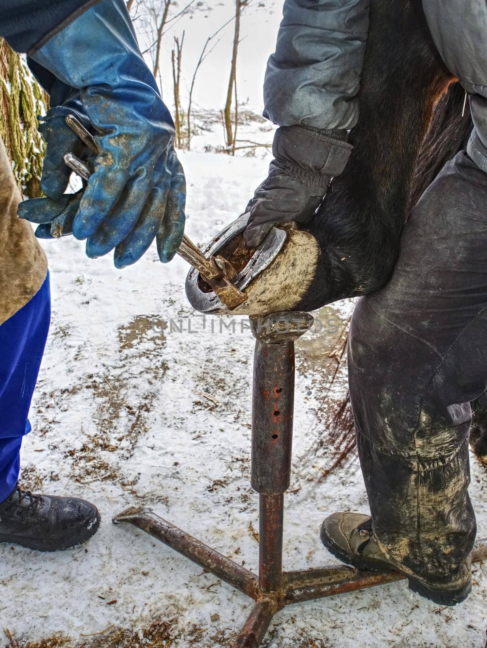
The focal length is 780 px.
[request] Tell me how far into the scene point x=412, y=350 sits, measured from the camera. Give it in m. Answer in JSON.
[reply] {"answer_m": 1.128}
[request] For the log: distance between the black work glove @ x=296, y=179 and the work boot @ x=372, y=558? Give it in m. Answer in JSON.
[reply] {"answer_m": 0.684}
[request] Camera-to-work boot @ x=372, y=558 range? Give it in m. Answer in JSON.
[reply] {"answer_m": 1.370}
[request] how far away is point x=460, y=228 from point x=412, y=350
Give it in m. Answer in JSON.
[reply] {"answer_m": 0.186}
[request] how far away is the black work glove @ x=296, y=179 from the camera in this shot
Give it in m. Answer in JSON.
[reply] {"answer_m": 1.132}
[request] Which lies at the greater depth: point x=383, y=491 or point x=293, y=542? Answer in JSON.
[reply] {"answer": "point x=293, y=542"}
